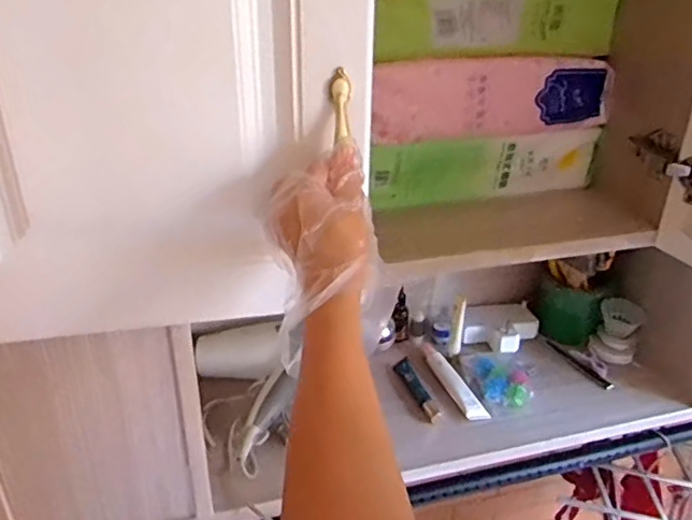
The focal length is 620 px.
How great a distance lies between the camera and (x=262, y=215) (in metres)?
0.503

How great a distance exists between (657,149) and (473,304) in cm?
44.3

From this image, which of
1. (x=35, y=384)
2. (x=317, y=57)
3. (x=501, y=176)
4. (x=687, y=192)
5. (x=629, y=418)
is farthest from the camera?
(x=629, y=418)

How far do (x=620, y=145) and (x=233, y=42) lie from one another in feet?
1.717

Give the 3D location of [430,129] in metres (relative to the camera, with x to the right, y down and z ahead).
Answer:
(0.096, -0.148, 0.697)

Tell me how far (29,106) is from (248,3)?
6.81 inches

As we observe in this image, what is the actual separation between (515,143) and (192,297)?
42.8cm

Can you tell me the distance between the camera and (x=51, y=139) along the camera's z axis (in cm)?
45.4

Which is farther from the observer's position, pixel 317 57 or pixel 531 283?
pixel 531 283

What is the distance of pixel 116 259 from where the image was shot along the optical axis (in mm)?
505

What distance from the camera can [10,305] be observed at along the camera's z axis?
50.1 centimetres

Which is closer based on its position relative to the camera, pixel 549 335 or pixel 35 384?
pixel 35 384

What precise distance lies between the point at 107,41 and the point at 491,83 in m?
0.420

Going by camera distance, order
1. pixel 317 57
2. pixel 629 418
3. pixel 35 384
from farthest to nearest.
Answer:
pixel 629 418 > pixel 35 384 > pixel 317 57

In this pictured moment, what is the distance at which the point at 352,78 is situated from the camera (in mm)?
470

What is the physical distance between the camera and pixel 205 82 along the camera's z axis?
453 mm

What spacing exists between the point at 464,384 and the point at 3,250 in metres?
0.633

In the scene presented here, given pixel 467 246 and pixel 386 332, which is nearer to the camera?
pixel 467 246

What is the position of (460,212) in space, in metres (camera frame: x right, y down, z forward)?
(0.141, -0.059, 0.760)

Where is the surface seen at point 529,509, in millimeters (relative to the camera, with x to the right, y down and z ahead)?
(444, 605, 1490)

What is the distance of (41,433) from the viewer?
23.61 inches

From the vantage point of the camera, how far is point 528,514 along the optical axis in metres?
1.489

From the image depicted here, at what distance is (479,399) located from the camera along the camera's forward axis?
87.3 cm
